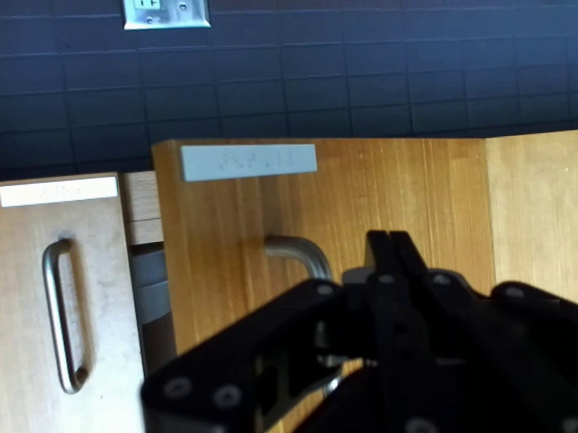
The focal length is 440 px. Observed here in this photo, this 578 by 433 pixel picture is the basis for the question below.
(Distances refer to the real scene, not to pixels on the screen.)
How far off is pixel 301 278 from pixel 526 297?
0.116 metres

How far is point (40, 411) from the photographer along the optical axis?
1.068 ft

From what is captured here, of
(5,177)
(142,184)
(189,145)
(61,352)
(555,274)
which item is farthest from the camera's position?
(5,177)

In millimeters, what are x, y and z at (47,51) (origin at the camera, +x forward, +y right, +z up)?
(604, -319, 219)

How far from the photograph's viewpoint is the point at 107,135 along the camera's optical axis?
0.625 m

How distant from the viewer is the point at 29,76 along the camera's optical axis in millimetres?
604

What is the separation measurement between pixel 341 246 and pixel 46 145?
0.529 m

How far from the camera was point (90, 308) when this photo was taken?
33.1 cm

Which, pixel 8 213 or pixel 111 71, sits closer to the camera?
pixel 8 213

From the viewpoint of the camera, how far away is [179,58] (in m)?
0.628

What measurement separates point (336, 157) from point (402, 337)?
0.154m

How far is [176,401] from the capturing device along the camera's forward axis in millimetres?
83

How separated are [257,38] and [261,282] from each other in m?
0.528

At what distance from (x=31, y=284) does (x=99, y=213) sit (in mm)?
68

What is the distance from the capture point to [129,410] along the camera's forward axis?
7.9cm

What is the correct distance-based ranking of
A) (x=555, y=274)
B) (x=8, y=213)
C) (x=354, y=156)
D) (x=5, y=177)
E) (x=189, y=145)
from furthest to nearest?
(x=5, y=177), (x=555, y=274), (x=8, y=213), (x=354, y=156), (x=189, y=145)

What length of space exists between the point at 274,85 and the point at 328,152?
1.476 ft

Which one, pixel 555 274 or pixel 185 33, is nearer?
pixel 555 274

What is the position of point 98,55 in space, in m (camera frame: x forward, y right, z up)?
(0.613, -0.257, 0.218)

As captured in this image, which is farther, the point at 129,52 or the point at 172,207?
the point at 129,52

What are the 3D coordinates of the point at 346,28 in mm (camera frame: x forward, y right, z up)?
(657, 86, 281)

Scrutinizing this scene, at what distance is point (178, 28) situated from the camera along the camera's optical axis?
623mm

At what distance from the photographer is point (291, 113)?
0.658 meters
